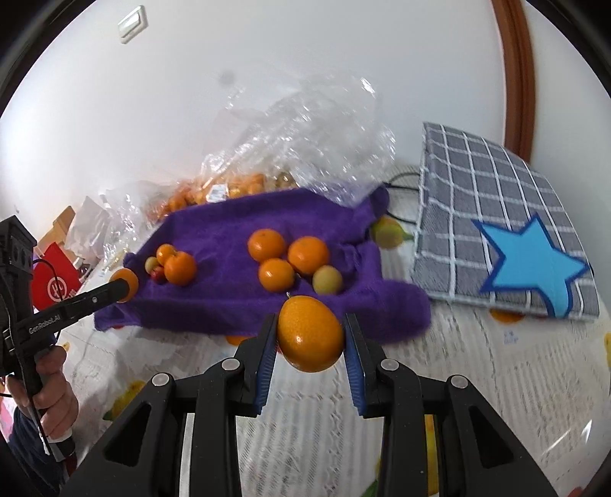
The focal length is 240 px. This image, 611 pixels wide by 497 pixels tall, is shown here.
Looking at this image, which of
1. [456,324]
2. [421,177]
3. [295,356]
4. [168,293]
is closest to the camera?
[295,356]

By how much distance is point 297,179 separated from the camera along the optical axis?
0.362m

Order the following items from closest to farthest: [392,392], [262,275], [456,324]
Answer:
1. [392,392]
2. [456,324]
3. [262,275]

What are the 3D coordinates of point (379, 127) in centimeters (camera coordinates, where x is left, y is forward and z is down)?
(-8.8, 25.5, -16.7)

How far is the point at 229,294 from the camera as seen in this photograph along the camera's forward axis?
23.7cm

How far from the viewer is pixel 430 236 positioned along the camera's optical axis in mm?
226

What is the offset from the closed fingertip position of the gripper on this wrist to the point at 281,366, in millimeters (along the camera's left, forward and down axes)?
(23, 43, 48)

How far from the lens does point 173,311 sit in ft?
0.640

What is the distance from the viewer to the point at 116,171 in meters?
0.504

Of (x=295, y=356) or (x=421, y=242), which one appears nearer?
(x=295, y=356)

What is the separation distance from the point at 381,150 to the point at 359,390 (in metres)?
0.283

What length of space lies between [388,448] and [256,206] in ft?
1.136

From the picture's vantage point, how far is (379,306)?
0.519 ft

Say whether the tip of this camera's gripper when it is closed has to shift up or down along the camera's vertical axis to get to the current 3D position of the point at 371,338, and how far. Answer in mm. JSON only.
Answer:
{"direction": "down", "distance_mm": 23}

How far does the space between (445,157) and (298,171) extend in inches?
8.96

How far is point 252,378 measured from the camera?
2.74 inches

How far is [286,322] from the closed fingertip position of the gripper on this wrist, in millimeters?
27

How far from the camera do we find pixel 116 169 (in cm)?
50.0

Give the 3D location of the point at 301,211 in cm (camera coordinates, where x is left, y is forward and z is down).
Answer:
(1.2, 33.3, -6.9)

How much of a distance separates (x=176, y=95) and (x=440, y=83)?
22.22 inches

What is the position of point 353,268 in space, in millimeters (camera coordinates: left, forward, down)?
(-43, 228, 9)

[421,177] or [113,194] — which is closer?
[421,177]

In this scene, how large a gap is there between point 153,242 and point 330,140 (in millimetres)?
322

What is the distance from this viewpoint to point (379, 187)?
289mm

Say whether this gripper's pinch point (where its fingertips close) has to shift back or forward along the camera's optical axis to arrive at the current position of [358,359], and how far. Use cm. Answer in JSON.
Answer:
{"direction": "back", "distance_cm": 4.8}

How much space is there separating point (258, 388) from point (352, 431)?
101mm

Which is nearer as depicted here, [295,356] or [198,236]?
[295,356]
